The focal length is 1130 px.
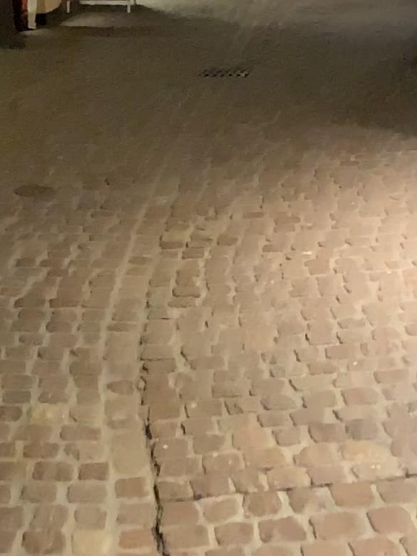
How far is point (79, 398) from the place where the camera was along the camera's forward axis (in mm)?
3097

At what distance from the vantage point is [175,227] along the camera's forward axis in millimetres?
4522

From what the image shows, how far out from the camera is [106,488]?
2.65 m

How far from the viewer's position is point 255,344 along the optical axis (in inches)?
134

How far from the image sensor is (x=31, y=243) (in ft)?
14.2

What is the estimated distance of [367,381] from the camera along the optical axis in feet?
10.2

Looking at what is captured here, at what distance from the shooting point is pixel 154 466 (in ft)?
9.01
